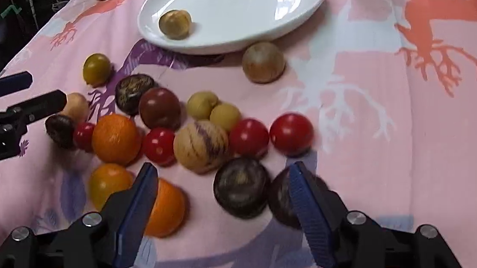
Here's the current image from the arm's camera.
Does the brownish round fruit at 264,62 measure more than 20 mm in width? (Y/N) Y
The orange at 167,208 stays put; if you carried the brownish round fruit at 264,62 there, would you move it right or left across the image? left
With respect to the brownish round fruit at 264,62, does the orange at 167,208 appear down or up in the frame? down
